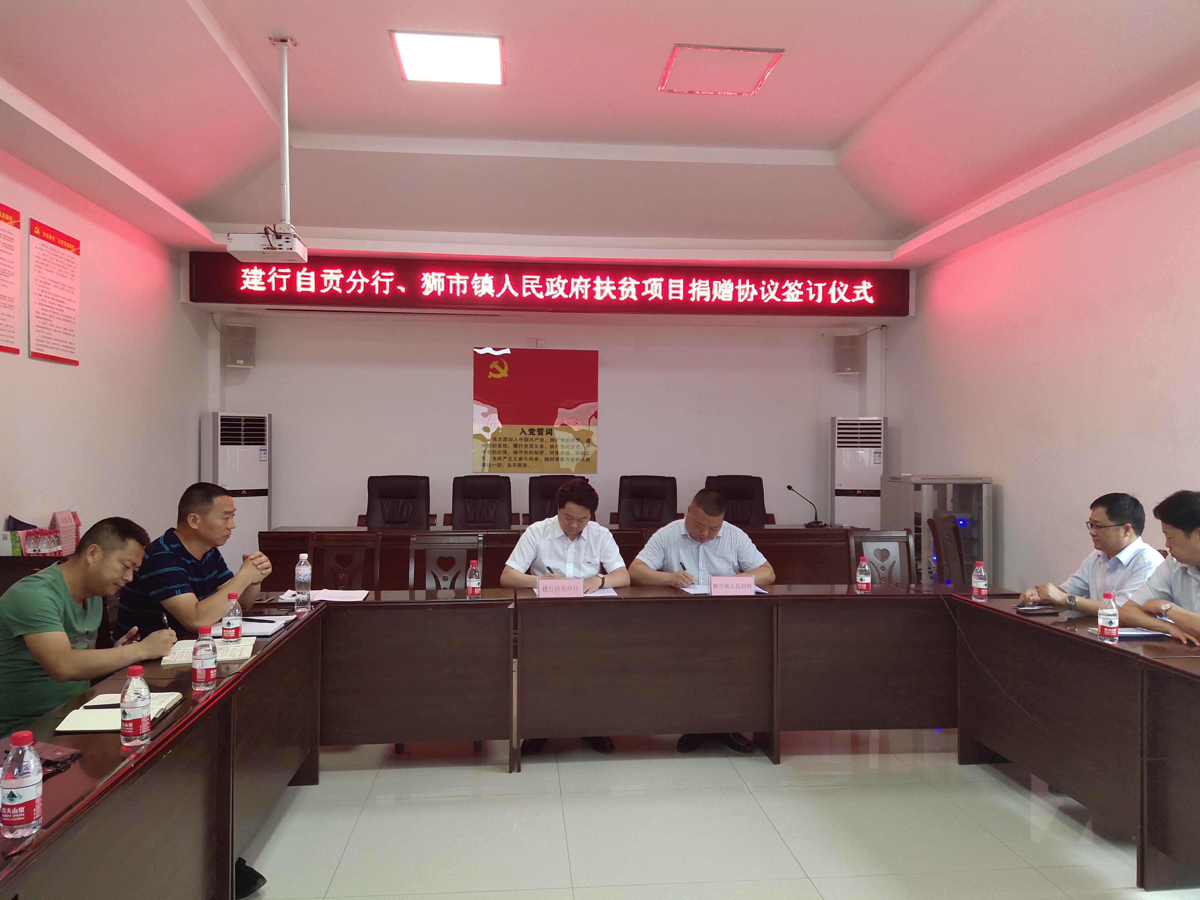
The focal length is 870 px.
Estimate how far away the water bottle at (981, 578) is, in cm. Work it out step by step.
Endpoints: (980, 560), (980, 600)
True span ≈ 18.3 cm
Span in pixels = 600 − 560 = 40 px
Distance from the camera = focal length × true span / span in pixels = 870 × 18.3 / 40 = 398.0 cm
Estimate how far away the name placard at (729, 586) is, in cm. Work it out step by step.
Endpoints: (709, 585), (755, 585)
True span ≈ 21.2 cm
Span in pixels = 755 − 709 = 46 px
Distance from the camera = focal length × true span / span in pixels = 870 × 21.2 / 46 = 401.0 cm
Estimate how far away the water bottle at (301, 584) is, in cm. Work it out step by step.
Endpoints: (303, 553), (302, 616)
True span ≈ 27.1 cm
Span in pixels = √((303 − 302)² + (616 − 553)²) = 63 px
Distance from the camera = focal length × true span / span in pixels = 870 × 27.1 / 63 = 374.2 cm
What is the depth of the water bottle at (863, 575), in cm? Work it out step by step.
Endpoints: (863, 556), (863, 594)
True span ≈ 17.9 cm
Span in pixels = 594 − 556 = 38 px
Distance from the camera = focal length × true span / span in pixels = 870 × 17.9 / 38 = 409.8 cm
